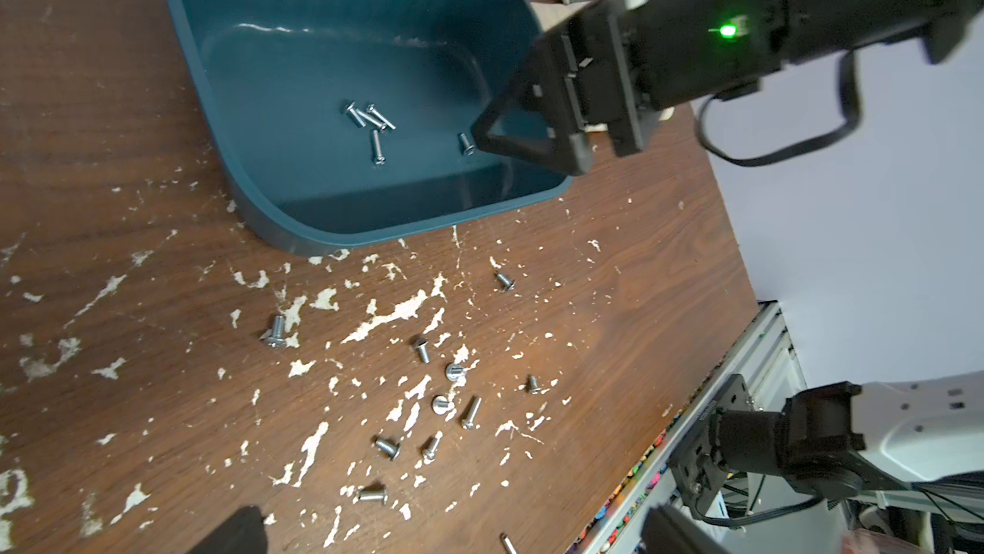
Could you estimate how far the dark teal storage box at (303, 36) is from the fingertips of the gripper?
Options: 490 mm | 286 mm
286 mm
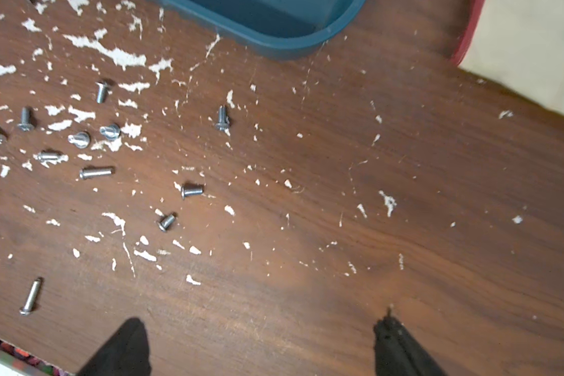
Could you estimate how far the short screw at (24, 124) is from the fingertips of the gripper?
Options: 140 mm | 248 mm | 79 mm
248 mm
